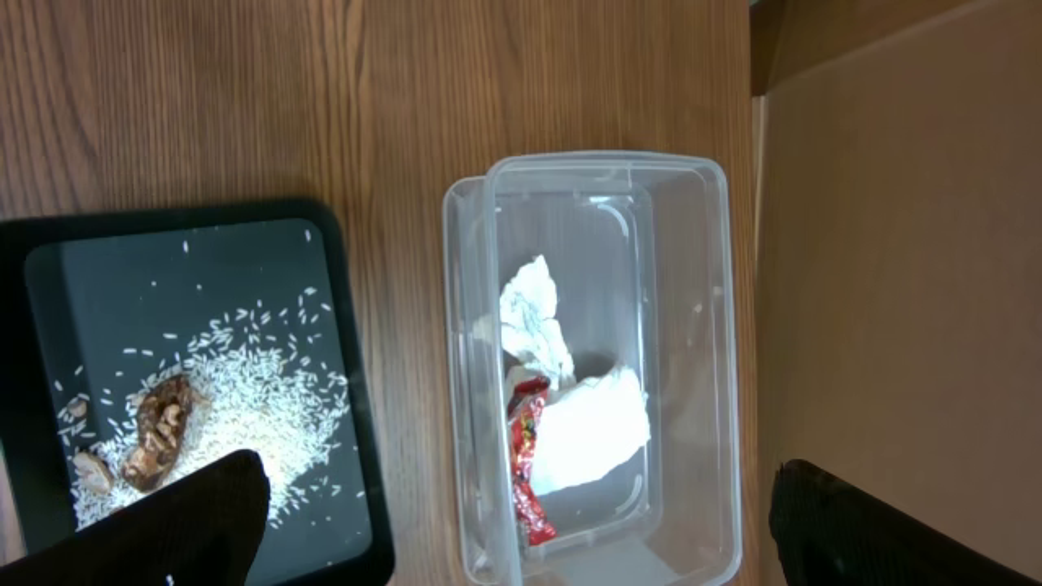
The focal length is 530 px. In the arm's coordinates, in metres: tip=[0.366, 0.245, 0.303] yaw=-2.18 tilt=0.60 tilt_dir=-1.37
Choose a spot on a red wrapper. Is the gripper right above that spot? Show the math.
Red wrapper: at (529, 391)
Going straight down, the gripper lands at: (333, 327)
Offset right in the image: about 0.126 m
Offset up in the image: about -0.045 m
Image right, in the arm's axes = (cos(yaw), sin(yaw)) = (cos(-2.18), sin(-2.18)) = (-0.572, -0.820)
Image up, in the arm's axes = (-sin(yaw), cos(yaw)) = (0.820, -0.572)
Move = offset right * image right + offset up * image up = 0.126 * (-0.572, -0.820) + (-0.045) * (0.820, -0.572) = (-0.109, -0.078) m
New position = tip + move = (0.366, 0.245) + (-0.109, -0.078) = (0.257, 0.167) m
Distance to move = sqrt((-0.109)^2 + (-0.078)^2) = 0.134 m
Lined up (within 0.02 m)? 0.134 >= 0.02, so no
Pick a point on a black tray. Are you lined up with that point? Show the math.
Black tray: at (95, 303)
Going straight down, the gripper lands at: (333, 327)
Offset right in the image: about -0.137 m
Offset up in the image: about 0.019 m
Image right, in the arm's axes = (cos(yaw), sin(yaw)) = (cos(-2.18), sin(-2.18)) = (-0.572, -0.820)
Image up, in the arm's axes = (-sin(yaw), cos(yaw)) = (0.820, -0.572)
Move = offset right * image right + offset up * image up = -0.137 * (-0.572, -0.820) + 0.019 * (0.820, -0.572) = (0.094, 0.101) m
New position = tip + move = (0.366, 0.245) + (0.094, 0.101) = (0.460, 0.346) m
Distance to move = sqrt(0.094^2 + 0.101^2) = 0.138 m
Lined up (within 0.02 m)? 0.138 >= 0.02, so no
